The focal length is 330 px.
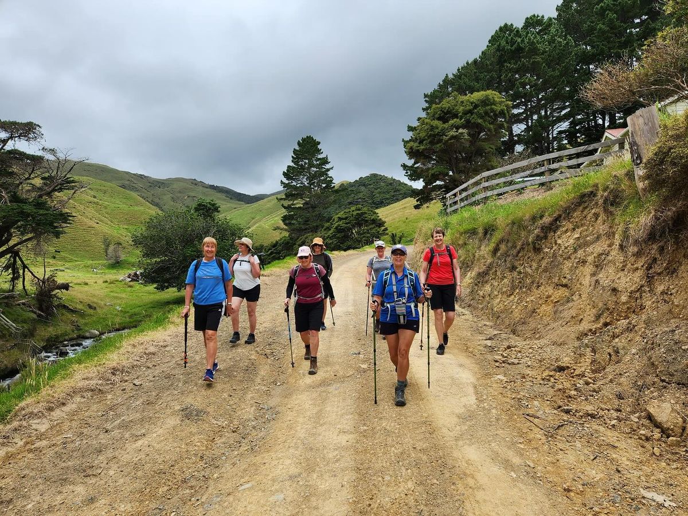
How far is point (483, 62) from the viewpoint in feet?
110

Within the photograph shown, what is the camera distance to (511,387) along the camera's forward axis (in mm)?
5125

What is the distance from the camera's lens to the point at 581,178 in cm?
757

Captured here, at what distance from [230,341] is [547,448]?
22.1 feet

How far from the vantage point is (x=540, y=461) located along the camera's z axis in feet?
11.4

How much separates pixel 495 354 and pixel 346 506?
4.55 meters

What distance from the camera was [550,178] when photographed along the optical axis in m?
10.5

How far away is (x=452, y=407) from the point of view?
4.65 m

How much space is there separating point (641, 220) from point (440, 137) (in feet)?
74.2

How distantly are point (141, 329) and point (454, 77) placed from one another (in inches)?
1478

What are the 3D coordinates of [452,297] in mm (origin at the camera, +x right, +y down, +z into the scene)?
(2247, 824, 6746)

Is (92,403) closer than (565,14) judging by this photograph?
Yes

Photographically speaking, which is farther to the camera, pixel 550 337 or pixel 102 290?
pixel 102 290

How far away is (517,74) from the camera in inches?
1254

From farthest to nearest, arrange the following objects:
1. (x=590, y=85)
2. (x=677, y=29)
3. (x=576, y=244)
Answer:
(x=590, y=85)
(x=677, y=29)
(x=576, y=244)

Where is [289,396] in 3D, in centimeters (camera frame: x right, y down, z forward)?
(-90, 230, 542)

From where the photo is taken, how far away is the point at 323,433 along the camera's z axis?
166 inches

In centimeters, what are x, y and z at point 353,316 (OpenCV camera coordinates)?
(29, 181, 1015)

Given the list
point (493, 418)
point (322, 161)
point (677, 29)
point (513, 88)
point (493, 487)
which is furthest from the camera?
point (322, 161)

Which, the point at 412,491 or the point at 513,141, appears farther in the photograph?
the point at 513,141

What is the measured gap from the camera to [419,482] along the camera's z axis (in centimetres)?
324

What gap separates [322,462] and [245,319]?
24.8ft

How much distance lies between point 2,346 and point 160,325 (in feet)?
42.9
